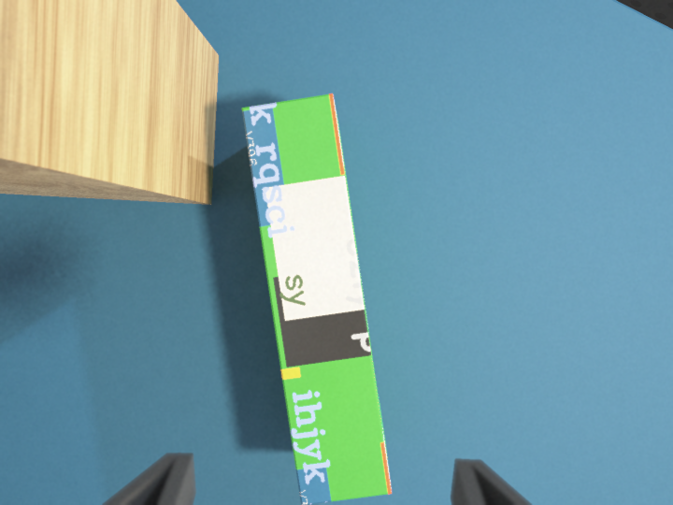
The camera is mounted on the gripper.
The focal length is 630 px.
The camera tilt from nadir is 3°.
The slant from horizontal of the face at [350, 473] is 0°.
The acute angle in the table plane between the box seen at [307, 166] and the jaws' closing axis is 80°.
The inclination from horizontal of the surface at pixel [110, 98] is 90°.
